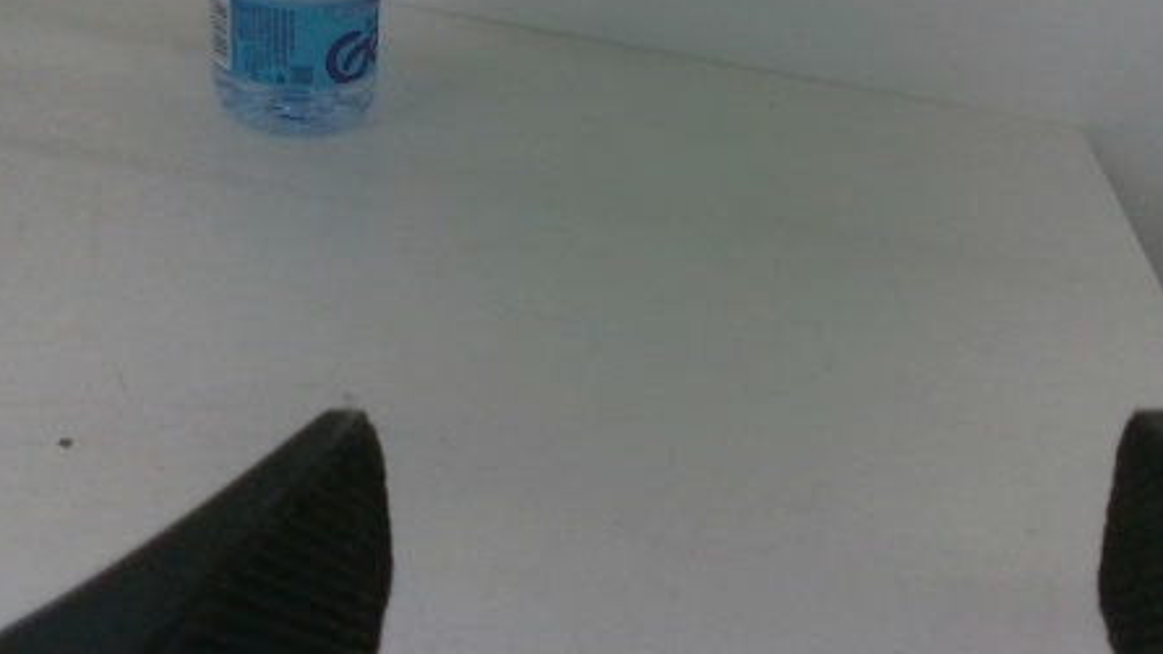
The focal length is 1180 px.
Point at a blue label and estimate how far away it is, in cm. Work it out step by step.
Position in the image: (282, 42)
Edge pixels: (289, 83), (296, 3)
Size in the image = √((296 − 289)² + (83 − 3)²) = 80 px
True size ≈ 3.4 cm
Depth = focal length × true size / size in the image = 1180 × 3.4 / 80 = 50.1 cm
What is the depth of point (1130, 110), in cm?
66.0
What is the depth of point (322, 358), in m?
0.380
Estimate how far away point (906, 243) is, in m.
0.518
